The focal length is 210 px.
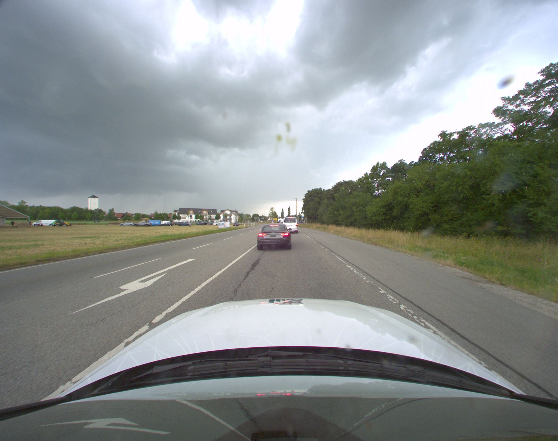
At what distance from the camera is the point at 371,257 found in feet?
28.8

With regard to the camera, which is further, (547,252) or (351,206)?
(351,206)

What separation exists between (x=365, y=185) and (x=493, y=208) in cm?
2900

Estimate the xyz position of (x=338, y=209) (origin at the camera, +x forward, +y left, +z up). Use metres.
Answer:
(38.68, -10.24, 1.80)

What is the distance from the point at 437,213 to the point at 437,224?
1.03m

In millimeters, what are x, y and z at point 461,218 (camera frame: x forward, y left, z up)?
(15992, -13640, 55)

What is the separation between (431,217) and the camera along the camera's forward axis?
16.6 metres

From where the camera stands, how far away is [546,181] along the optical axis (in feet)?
33.7

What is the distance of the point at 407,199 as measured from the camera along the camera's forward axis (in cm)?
1853

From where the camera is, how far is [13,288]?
5.11m

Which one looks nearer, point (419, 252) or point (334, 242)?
point (419, 252)

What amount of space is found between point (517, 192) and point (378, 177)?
3076cm

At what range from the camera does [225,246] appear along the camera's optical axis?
12865 mm

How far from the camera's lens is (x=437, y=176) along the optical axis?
1816 cm

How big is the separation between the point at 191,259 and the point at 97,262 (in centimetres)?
358

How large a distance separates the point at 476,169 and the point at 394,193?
7262 millimetres

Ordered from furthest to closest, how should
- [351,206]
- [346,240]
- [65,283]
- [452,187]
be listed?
1. [351,206]
2. [346,240]
3. [452,187]
4. [65,283]

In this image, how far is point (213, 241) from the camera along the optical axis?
16.1 m

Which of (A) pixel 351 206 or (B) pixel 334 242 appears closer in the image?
(B) pixel 334 242

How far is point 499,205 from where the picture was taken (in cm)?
1212

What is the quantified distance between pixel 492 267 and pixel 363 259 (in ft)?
12.3

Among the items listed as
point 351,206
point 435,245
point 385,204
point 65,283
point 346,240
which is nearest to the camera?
point 65,283

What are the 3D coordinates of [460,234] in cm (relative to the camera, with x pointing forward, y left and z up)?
(1499, -1275, -105)
